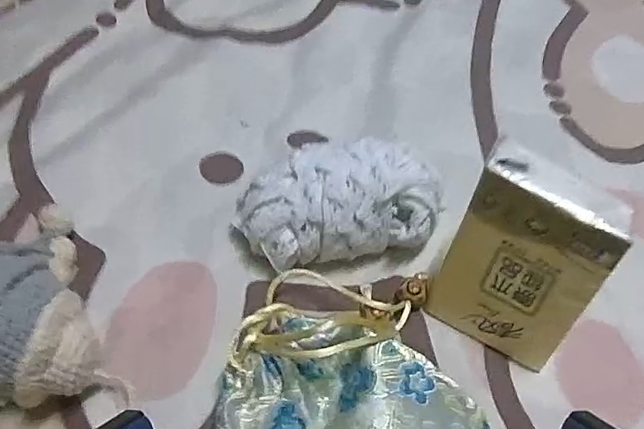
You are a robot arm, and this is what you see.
[request] On which side should I place a label so it stays clear of the grey crochet mouse, right or left?
Options: right | left
[reply] right
[request] Suppose the image were accidentally flipped left-to-right. On which side of centre would the grey crochet mouse then be, left or right?
Options: left | right
[reply] right
